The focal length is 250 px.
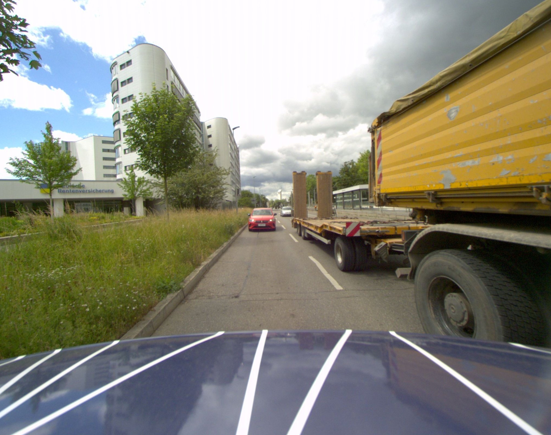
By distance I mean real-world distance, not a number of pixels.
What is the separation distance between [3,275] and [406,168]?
7120mm

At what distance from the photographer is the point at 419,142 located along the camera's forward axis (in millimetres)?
2492

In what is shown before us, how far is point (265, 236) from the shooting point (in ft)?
43.5

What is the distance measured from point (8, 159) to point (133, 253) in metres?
15.3

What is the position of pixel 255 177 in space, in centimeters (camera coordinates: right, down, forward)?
(-473, -914, 5582)

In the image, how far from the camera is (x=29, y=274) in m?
4.64

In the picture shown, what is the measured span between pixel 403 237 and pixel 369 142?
2.51m

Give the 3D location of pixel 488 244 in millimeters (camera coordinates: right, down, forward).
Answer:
(1876, 232, 2288)

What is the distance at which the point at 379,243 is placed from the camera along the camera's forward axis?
5.18 meters

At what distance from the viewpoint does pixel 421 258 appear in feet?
9.07

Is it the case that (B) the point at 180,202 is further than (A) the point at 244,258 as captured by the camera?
Yes

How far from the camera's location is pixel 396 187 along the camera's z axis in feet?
9.72

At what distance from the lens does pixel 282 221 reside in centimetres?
2462

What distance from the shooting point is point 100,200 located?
132ft

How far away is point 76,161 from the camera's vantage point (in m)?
15.9

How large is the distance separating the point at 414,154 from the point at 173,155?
10.2m

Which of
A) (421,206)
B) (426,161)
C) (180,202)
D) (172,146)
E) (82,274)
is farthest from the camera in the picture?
(180,202)

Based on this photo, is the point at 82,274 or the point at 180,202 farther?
the point at 180,202

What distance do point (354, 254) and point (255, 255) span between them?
404 cm

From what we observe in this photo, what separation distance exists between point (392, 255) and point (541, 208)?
330cm

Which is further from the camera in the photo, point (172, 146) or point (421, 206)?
point (172, 146)

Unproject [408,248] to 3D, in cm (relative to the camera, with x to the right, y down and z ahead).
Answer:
(152, 35, 292)

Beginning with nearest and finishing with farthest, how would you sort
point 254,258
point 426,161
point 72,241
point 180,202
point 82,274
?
point 426,161
point 82,274
point 72,241
point 254,258
point 180,202
